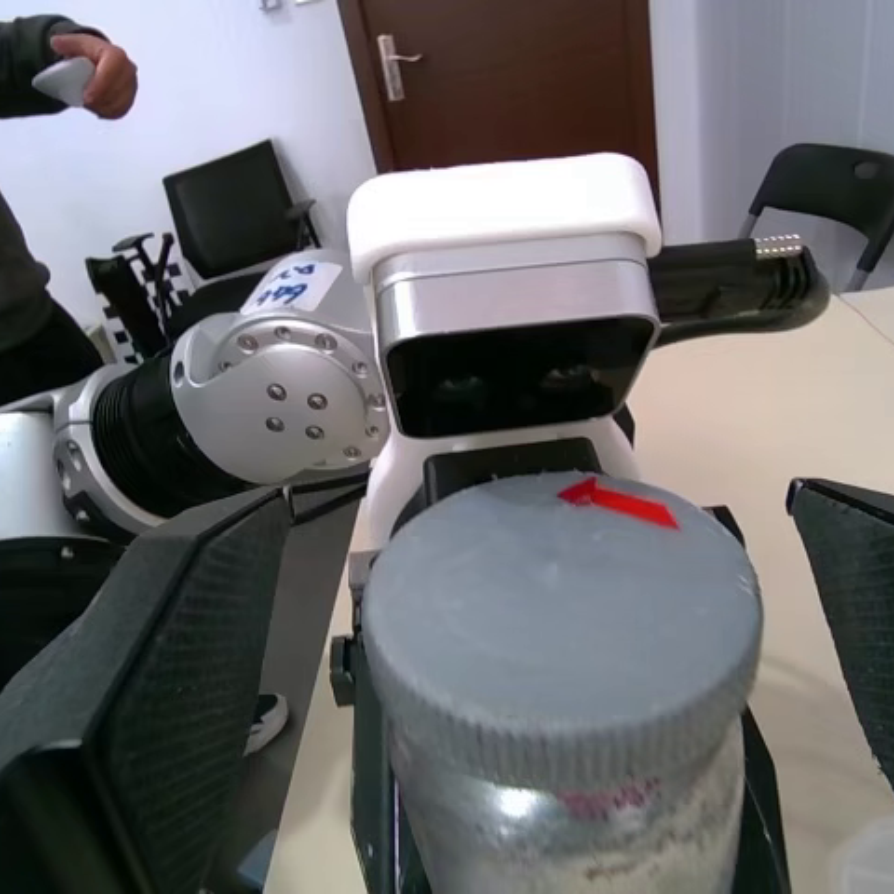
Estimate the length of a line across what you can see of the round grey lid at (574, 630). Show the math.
Actual span ~ 4.3 cm
Edge pixels: (364, 630), (760, 630)
Span in pixels = 760 - 364 = 396 px
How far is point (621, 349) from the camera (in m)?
0.11
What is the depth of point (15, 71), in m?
0.85
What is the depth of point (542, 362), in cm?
10.8
